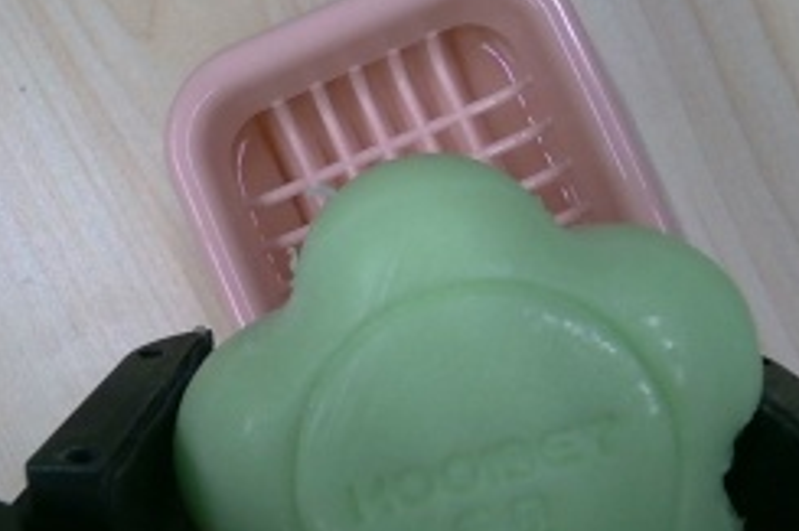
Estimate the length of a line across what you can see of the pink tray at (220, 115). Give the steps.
Actual size ≈ 8.3 cm
Edge pixels: (197, 237), (602, 75)
Size in the image = sqrt((602 - 197)^2 + (237 - 75)^2) = 436 px
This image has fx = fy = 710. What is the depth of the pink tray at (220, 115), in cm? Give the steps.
Distance = focal length * actual size / size in the image = 710 * 8.3 / 436 = 13.5 cm
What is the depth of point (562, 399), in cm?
6.8
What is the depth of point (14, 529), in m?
0.07
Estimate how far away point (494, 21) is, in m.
0.14
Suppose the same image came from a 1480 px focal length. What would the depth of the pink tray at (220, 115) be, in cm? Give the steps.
Distance = focal length * actual size / size in the image = 1480 * 8.3 / 436 = 28.2 cm
